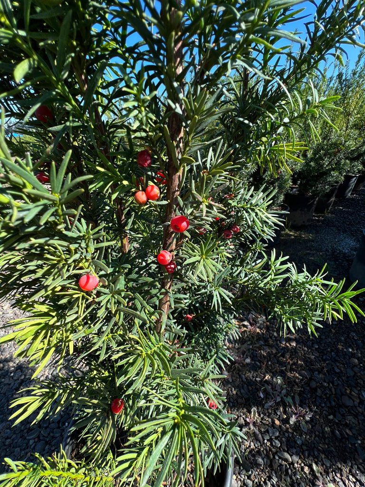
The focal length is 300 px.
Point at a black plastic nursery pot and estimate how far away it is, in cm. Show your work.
Location: (300, 209)
Opposite edges: (298, 226), (302, 195)
Span in pixels = sqrt((302 - 298)**2 + (226 - 195)**2) = 31 px
Physical span ~ 25.0 cm
Distance = focal length * physical span / span in pixels = 300 * 25.0 / 31 = 241.9 cm
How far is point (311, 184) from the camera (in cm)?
231.8
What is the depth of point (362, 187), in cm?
329.0
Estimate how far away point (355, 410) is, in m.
1.26
